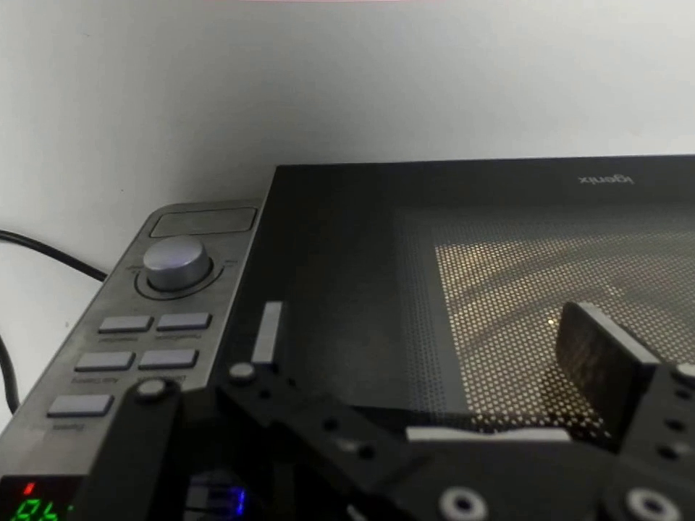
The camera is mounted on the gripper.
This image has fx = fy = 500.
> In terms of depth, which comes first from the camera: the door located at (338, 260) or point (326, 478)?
point (326, 478)
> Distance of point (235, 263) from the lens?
about 25cm
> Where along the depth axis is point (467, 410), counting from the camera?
about 16cm
